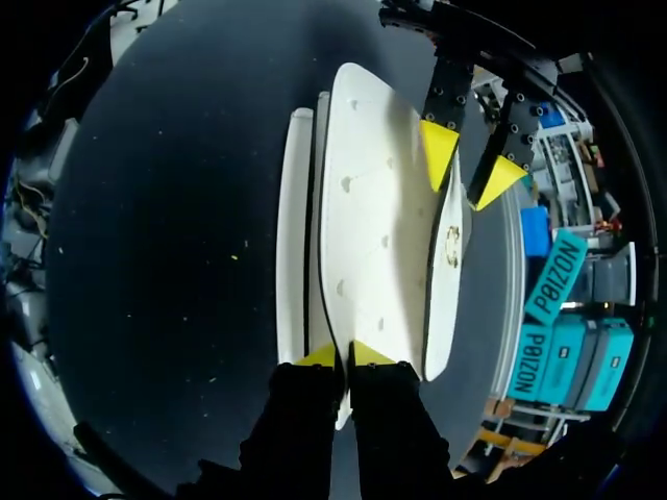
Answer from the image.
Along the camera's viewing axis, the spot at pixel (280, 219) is 13.0cm out.
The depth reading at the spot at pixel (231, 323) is 10.9cm.
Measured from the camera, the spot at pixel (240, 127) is 11.1cm away.
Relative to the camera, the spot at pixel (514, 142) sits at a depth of 8.6cm.
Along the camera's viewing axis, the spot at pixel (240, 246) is 11.4cm out.
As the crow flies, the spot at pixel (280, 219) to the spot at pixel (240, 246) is 3.0cm.
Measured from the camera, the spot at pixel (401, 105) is 13.7cm away.
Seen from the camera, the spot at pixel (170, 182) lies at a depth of 8.8cm.
